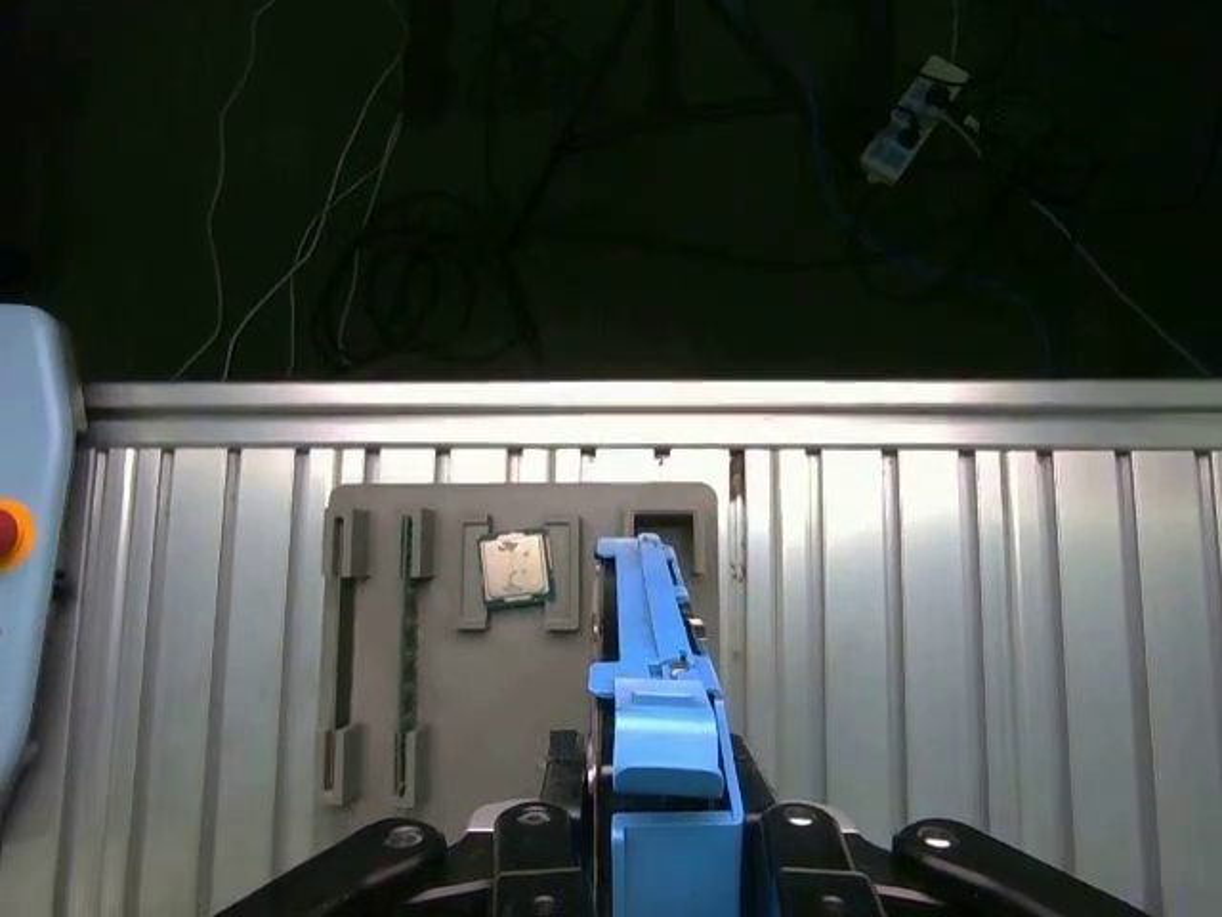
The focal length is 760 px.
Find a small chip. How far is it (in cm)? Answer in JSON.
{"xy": [516, 558], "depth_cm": 38.2}
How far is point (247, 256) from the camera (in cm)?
132.2
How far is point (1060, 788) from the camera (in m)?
0.37
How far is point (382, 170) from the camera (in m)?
1.31
